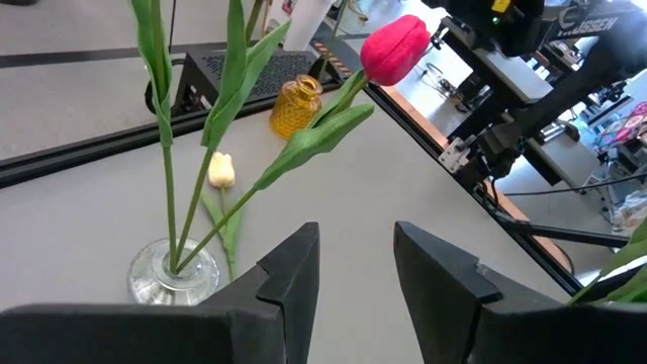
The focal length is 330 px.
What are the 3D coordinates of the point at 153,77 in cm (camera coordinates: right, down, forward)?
(-9.9, -6.2, 18.6)

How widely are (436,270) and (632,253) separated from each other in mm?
541

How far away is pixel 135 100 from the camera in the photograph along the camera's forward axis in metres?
1.52

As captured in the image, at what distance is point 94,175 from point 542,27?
0.60 meters

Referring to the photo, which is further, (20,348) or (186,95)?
(186,95)

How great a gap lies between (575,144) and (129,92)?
6.464 ft

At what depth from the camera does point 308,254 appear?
8.2 centimetres

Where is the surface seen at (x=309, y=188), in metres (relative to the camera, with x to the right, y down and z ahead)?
(-0.026, 0.005, 0.523)

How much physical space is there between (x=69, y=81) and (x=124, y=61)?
0.31m

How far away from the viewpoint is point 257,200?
45.8 cm

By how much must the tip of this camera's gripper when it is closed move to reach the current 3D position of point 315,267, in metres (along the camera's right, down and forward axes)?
(-0.013, 0.004, -0.018)

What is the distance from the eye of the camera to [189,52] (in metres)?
1.02

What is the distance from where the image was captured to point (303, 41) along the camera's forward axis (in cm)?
248.3

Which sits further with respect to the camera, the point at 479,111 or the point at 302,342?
the point at 479,111

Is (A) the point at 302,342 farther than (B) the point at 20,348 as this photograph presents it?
Yes

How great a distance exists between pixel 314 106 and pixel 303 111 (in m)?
0.02

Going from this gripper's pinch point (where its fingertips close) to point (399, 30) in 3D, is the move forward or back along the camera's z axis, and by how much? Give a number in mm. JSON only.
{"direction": "forward", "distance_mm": 88}

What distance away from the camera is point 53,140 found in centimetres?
122.3

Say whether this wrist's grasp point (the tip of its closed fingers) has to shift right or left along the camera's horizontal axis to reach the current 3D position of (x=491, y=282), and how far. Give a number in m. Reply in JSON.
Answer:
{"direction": "right", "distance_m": 0.023}

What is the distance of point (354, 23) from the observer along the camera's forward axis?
3563mm

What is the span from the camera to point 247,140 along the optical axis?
0.52 meters

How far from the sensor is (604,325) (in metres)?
0.04

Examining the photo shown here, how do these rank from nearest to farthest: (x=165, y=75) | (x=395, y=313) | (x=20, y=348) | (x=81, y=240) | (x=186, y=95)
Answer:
(x=20, y=348)
(x=165, y=75)
(x=81, y=240)
(x=395, y=313)
(x=186, y=95)

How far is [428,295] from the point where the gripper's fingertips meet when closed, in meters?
0.03

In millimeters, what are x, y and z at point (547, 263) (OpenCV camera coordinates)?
(499, 177, 733)

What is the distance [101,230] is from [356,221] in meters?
0.34

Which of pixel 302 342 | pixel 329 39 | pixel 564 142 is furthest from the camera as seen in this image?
pixel 329 39
